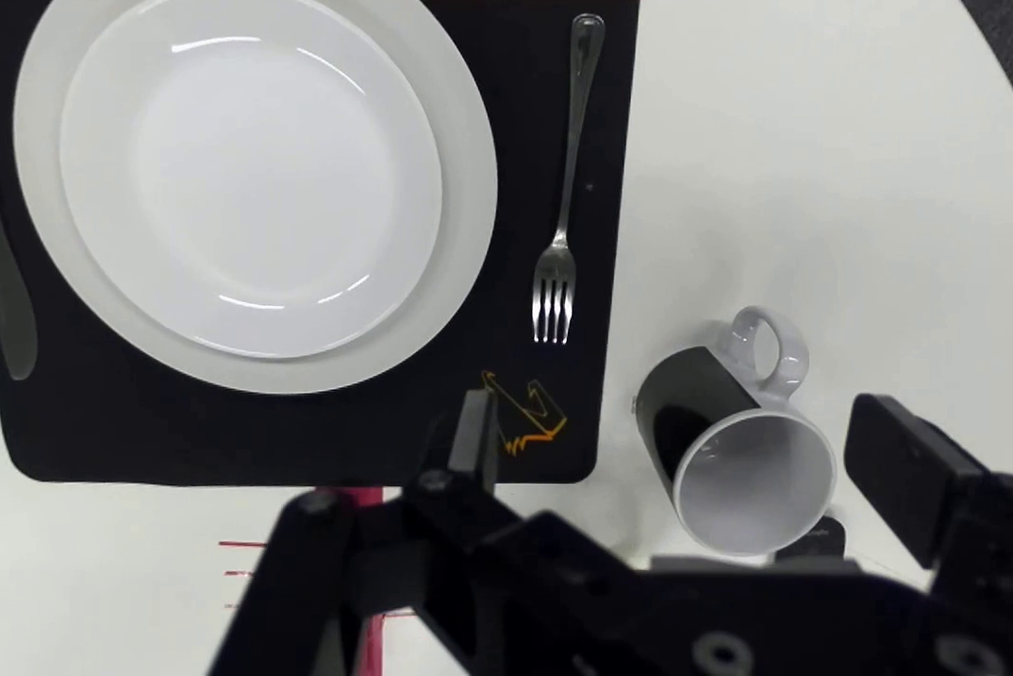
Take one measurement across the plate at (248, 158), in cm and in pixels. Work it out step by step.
True span ≈ 19.0 cm
Opposite edges: (62, 177), (440, 177)
Span in pixels = 440 − 62 = 378 px
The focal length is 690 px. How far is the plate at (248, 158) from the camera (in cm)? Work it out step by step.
Depth = focal length × true span ÷ span in pixels = 690 × 19.0 ÷ 378 = 34.7 cm
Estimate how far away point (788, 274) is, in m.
0.448
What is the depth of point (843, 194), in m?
0.433
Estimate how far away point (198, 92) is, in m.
0.359
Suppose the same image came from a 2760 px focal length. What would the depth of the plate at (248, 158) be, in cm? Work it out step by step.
Depth = focal length × true span ÷ span in pixels = 2760 × 19.0 ÷ 378 = 138.7 cm
